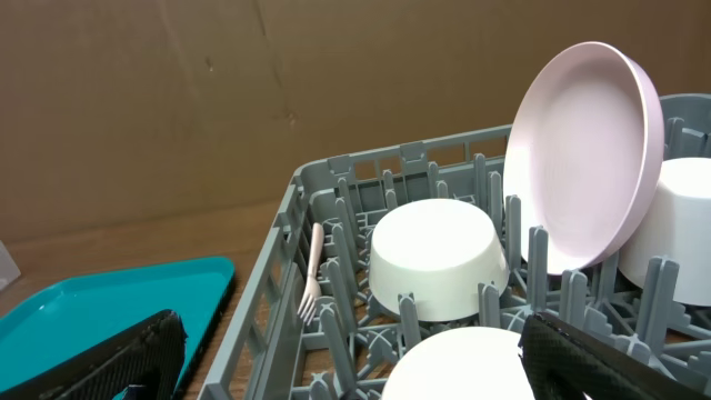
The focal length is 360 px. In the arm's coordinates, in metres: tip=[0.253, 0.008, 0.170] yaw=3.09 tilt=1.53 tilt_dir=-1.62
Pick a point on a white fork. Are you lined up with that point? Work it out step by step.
White fork: at (312, 283)
Where the gripper would land, going straight down: below the picture
Gap right in the picture ≈ -0.072 m
Gap up in the picture ≈ 0.213 m
Picture right, in the arm's axes = (cos(yaw), sin(yaw)) = (cos(3.09), sin(3.09)) = (-0.999, 0.052)
Picture up, in the arm's axes = (-sin(yaw), cos(yaw)) = (-0.052, -0.999)
Move = gap right × picture right + gap up × picture up = -0.072 × (-0.999, 0.052) + 0.213 × (-0.052, -0.999) = (0.061, -0.217) m
Goal = tip + move = (0.253, 0.008) + (0.061, -0.217) = (0.314, -0.209) m
Distance to move = √(0.061² + (-0.217)²) = 0.225 m
Lined up (within 0.02 m)? 0.225 ≥ 0.02, so no
